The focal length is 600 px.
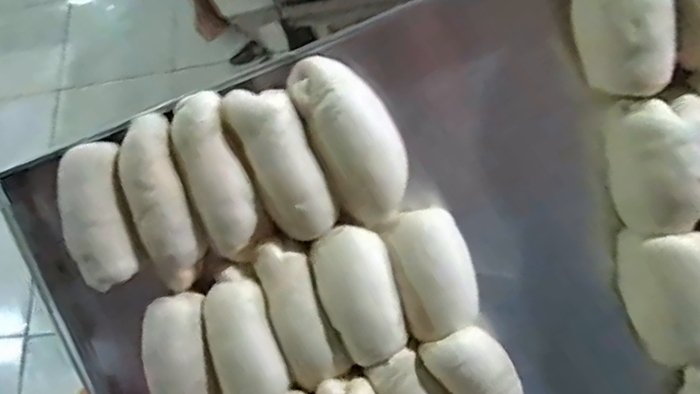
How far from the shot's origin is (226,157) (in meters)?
0.410

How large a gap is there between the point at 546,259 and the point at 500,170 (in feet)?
0.299

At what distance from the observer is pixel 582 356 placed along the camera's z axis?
1.891 ft

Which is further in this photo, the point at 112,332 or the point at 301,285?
the point at 112,332

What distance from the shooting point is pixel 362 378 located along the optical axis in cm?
46.0

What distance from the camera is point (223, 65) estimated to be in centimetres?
181.8

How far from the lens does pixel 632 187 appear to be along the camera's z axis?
43.7cm

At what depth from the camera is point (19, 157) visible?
2.113 metres

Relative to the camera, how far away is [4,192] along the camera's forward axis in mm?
424

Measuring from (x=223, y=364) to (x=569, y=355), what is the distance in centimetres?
32.4

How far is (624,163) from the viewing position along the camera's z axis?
0.434m

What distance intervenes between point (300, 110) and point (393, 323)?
0.166 metres

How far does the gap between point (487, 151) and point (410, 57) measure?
0.379ft

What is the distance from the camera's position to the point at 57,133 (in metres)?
1.712

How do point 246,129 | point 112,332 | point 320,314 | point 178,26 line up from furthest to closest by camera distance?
point 178,26
point 112,332
point 320,314
point 246,129

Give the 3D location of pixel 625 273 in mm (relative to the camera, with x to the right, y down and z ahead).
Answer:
(196, 54, 464)

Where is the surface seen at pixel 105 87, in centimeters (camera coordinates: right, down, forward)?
(-71.4, -31.7, 165.2)

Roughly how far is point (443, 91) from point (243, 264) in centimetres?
26.5

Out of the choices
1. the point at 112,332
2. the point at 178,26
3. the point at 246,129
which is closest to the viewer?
the point at 246,129

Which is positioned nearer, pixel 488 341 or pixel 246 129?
pixel 246 129

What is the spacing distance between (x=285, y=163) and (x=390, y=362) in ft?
0.550

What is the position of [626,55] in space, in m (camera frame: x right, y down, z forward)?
(0.175, -0.092, 0.403)

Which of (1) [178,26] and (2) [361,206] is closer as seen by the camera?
(2) [361,206]
